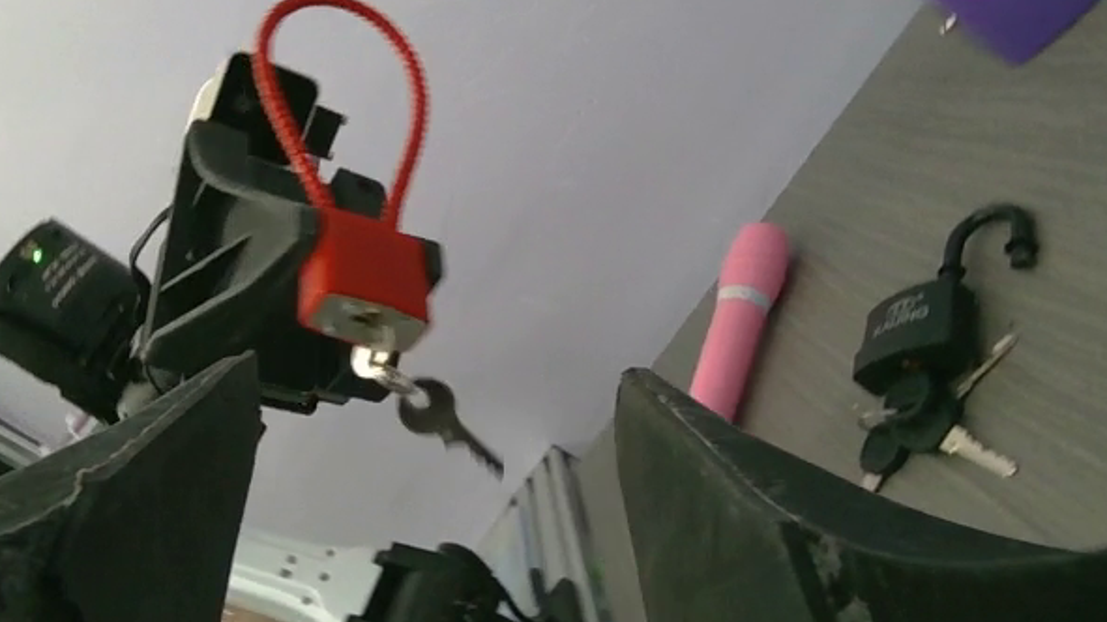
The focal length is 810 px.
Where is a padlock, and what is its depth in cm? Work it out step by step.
Location: (366, 268)
Endpoints: (305, 265), (428, 298)
Span in pixels = sqrt((428 - 305)^2 + (298 - 265)^2) = 127 px
True span: about 3.5 cm
Depth = focal length * true span / span in pixels = 810 * 3.5 / 127 = 22.3 cm
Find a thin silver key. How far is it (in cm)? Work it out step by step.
Location: (961, 443)
Endpoints: (946, 434), (1008, 477)
Span in pixels = sqrt((1008 - 946)^2 + (477 - 434)^2) = 75 px
True span: about 3.2 cm
Depth = focal length * true span / span in pixels = 810 * 3.2 / 75 = 34.6 cm
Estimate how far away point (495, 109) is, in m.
0.747
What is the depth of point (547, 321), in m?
0.803
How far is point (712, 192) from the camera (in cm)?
76.4
